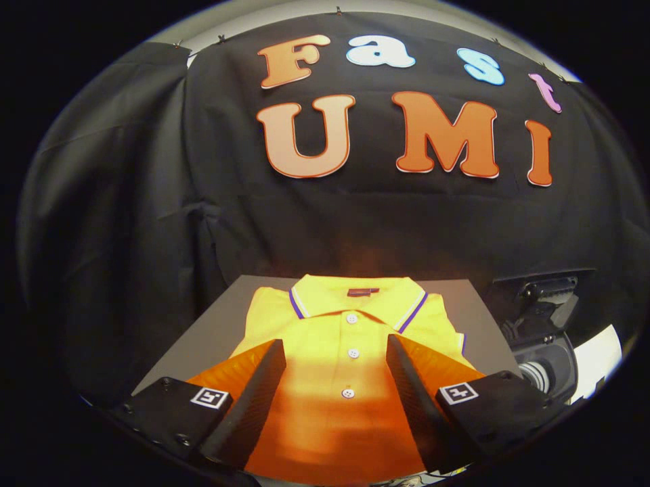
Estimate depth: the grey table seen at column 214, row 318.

Depth: 10.3 inches.

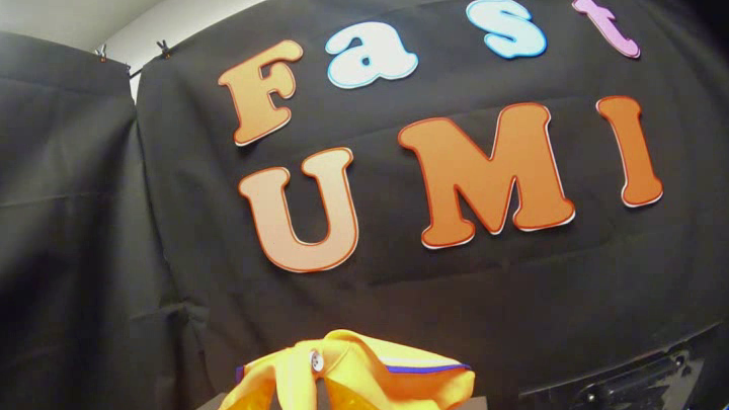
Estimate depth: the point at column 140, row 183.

Depth: 35.7 inches.

